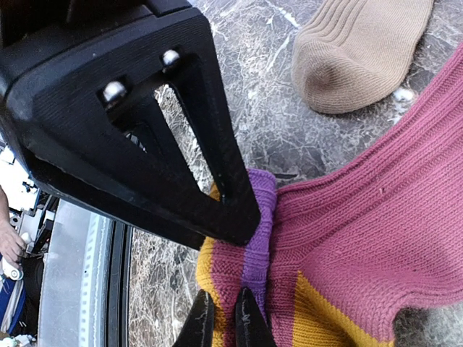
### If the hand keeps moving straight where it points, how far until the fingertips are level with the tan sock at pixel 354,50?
0.060 metres

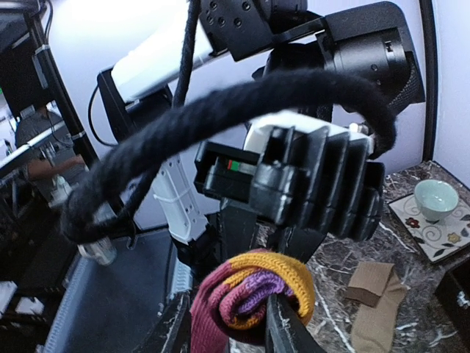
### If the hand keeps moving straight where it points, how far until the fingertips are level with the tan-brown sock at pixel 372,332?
0.116 metres

